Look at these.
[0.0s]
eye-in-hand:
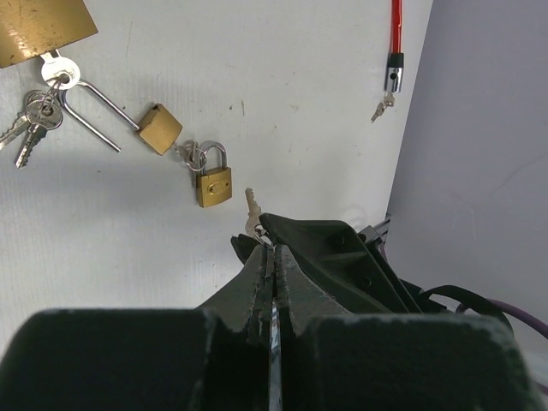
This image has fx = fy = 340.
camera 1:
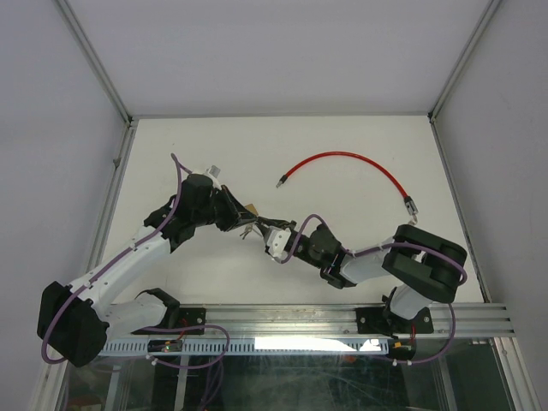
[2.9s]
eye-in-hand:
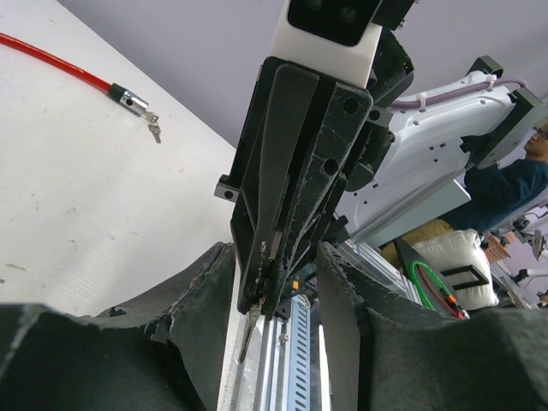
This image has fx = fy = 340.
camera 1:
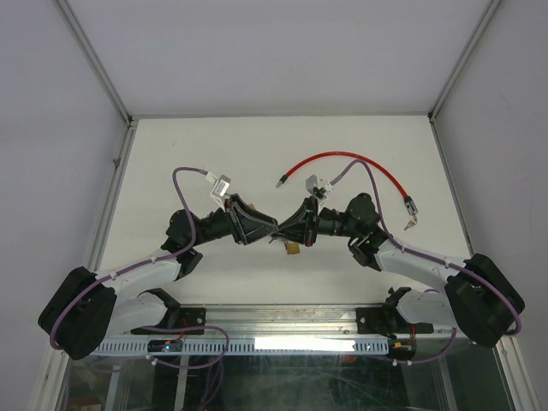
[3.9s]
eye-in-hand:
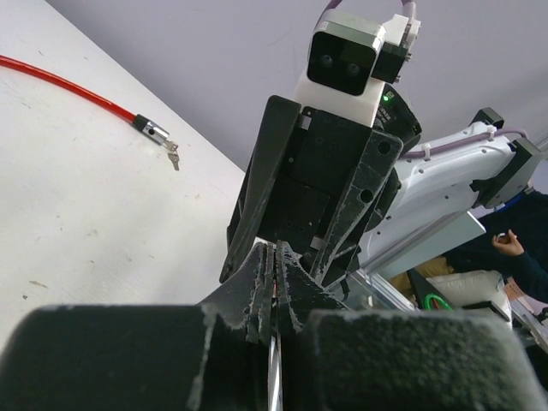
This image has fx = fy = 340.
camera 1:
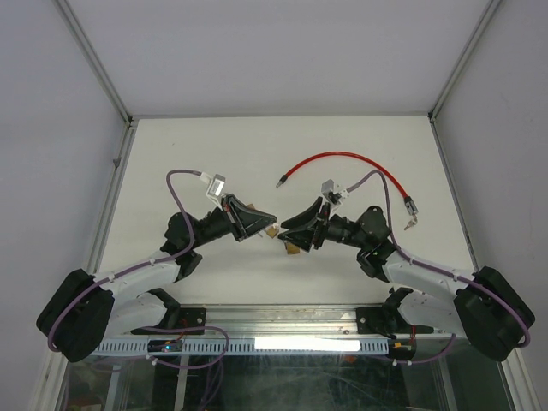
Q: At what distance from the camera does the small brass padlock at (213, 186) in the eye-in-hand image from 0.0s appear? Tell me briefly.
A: 0.310 m.
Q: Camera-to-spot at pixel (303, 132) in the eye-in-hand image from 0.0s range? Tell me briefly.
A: It's about 0.418 m away.
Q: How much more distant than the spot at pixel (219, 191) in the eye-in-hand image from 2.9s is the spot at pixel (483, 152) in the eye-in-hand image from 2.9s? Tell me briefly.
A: Something like 0.204 m.
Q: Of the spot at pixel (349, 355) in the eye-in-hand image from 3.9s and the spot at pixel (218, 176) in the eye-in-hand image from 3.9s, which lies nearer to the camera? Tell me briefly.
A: the spot at pixel (349, 355) in the eye-in-hand image from 3.9s
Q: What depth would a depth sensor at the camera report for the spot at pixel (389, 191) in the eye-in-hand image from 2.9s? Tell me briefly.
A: Close to 0.469 m.
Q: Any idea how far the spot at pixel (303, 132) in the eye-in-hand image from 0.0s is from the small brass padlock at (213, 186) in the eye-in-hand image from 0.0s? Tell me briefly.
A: It comes to 0.160 m.
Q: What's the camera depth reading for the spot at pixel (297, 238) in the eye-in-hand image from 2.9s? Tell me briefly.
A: Maybe 0.163 m.
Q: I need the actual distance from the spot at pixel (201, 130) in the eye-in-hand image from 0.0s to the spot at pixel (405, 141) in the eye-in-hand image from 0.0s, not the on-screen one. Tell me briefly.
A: Close to 0.574 m.
